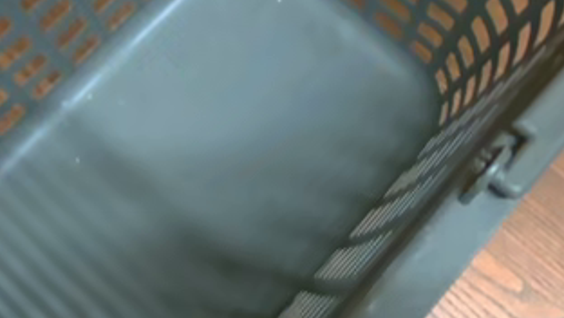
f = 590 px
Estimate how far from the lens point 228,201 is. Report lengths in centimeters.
43 centimeters.

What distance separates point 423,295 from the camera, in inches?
6 inches.

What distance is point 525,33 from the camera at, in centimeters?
36 centimeters.

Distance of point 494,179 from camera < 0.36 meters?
Yes.

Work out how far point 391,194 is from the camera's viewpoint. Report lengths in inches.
16 inches.

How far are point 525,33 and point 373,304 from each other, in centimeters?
27 centimeters.

